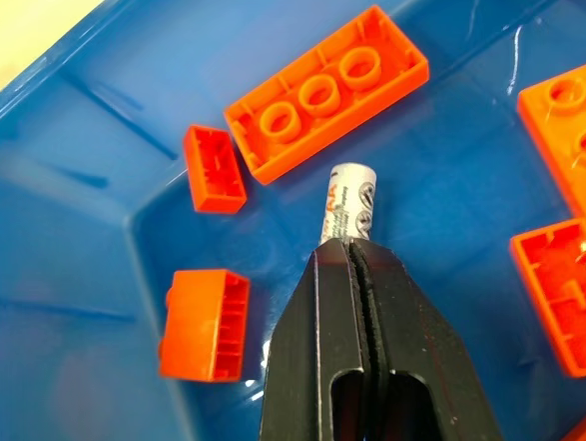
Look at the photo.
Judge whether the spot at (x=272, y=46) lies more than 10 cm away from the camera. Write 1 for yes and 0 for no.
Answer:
1
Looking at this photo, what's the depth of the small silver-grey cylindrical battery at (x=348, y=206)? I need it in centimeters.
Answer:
~11.1 cm
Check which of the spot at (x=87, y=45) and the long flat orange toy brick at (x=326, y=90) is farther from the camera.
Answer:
The long flat orange toy brick at (x=326, y=90)
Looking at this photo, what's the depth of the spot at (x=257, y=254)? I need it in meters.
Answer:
~0.133 m
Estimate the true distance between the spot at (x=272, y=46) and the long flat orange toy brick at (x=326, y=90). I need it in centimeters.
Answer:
~2.4 cm
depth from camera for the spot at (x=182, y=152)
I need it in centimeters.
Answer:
~15.0 cm
